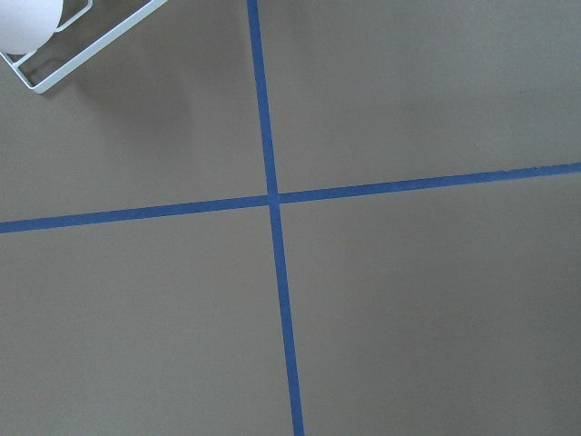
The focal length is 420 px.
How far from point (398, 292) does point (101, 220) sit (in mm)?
290

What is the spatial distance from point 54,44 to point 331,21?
261 millimetres

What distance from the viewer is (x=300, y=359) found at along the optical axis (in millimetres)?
403

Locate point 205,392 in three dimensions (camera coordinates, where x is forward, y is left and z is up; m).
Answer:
(0.396, 0.080, -0.162)

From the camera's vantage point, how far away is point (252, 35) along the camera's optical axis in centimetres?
40.2

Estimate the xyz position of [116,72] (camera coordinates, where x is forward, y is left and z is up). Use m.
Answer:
(0.394, 0.163, 0.138)

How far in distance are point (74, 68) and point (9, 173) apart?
11.4cm

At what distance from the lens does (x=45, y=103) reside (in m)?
0.389

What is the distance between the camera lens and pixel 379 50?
41.1cm

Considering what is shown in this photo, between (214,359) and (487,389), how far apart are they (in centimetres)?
26.9

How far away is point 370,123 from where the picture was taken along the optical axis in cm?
41.0

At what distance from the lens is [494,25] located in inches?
16.50

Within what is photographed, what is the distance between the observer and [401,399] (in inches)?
16.11

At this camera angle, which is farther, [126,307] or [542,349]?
[542,349]

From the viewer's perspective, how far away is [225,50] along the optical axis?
40.1 centimetres

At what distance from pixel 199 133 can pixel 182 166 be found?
0.117 ft

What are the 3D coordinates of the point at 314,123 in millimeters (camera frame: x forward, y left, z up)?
(406, -23, 93)

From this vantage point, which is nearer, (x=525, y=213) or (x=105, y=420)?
(x=105, y=420)

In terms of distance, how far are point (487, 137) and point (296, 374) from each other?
0.974 ft

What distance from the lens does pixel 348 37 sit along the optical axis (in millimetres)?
409
